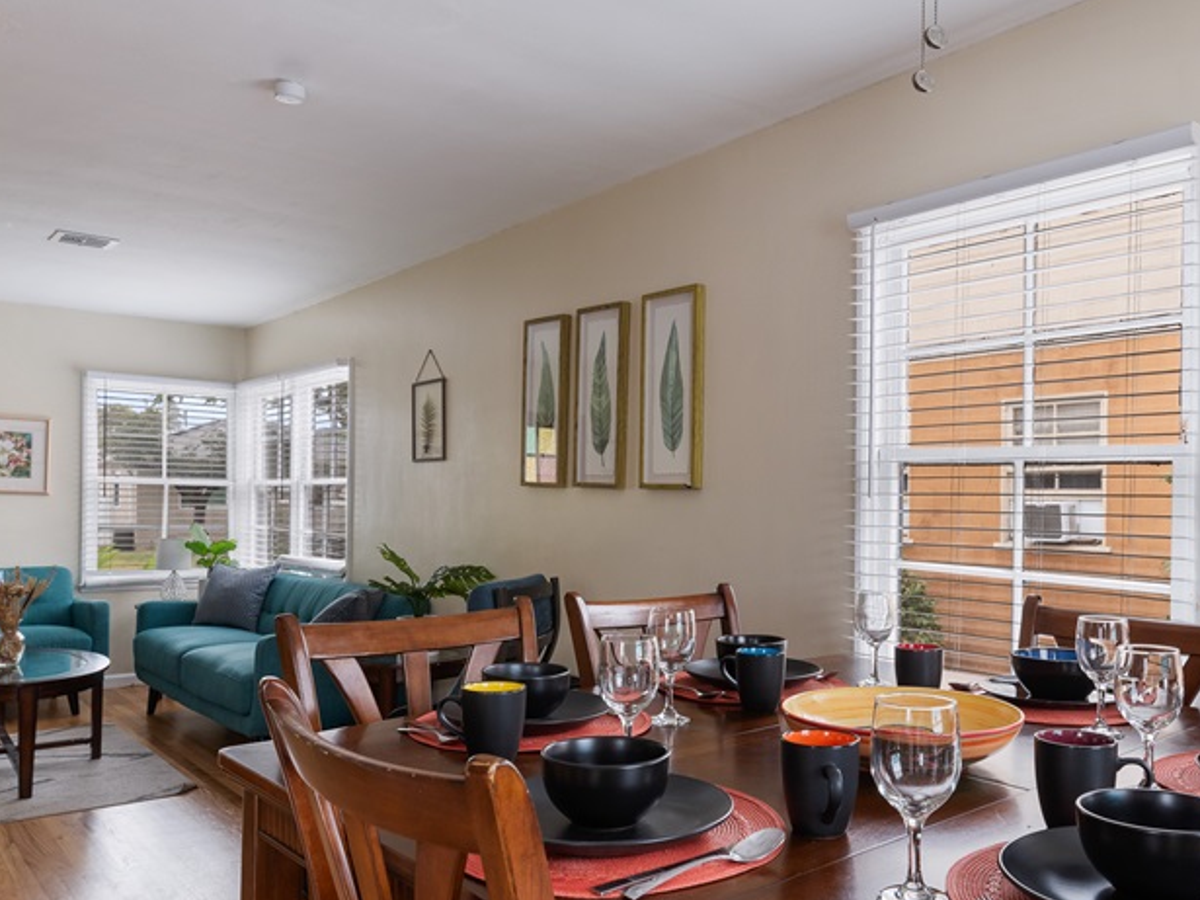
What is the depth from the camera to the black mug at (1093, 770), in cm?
117.8
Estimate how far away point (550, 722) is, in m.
1.652
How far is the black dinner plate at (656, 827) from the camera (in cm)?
114.3
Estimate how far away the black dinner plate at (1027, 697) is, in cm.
193.1
